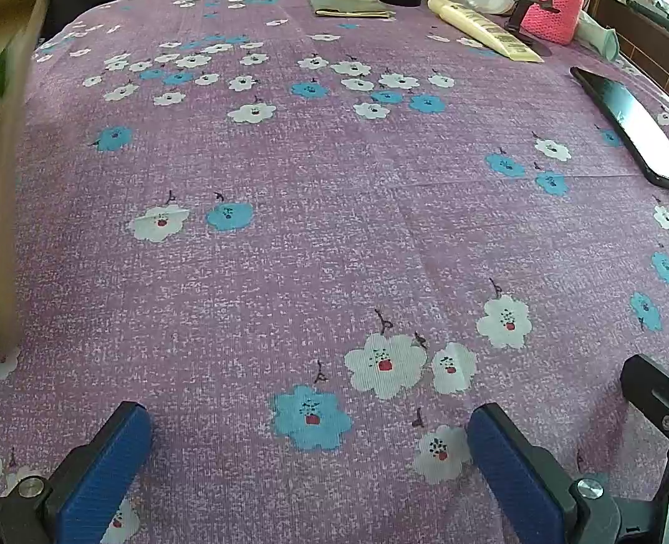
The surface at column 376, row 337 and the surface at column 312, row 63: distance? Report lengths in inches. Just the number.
8.4

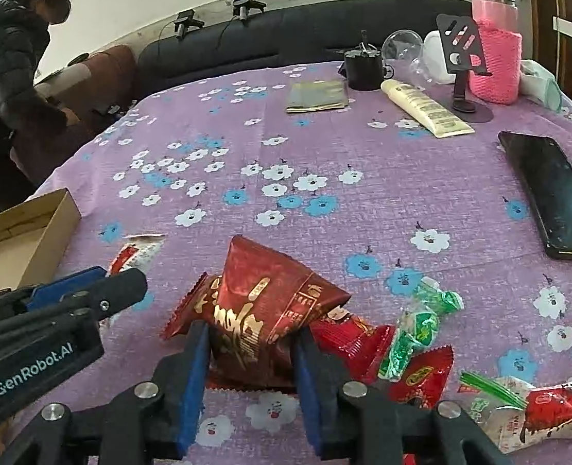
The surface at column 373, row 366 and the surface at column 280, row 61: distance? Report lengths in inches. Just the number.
55.4

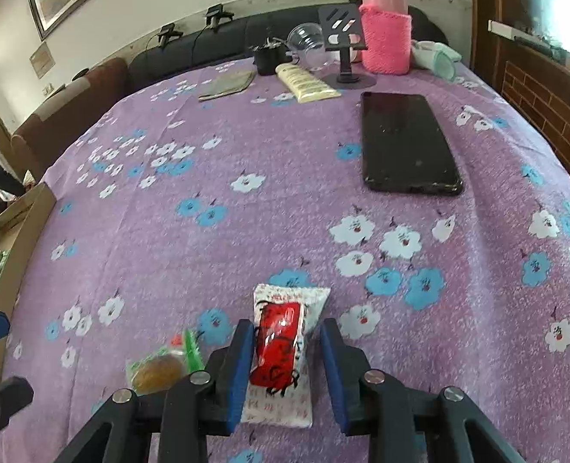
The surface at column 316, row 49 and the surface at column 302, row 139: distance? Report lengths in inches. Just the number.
11.0

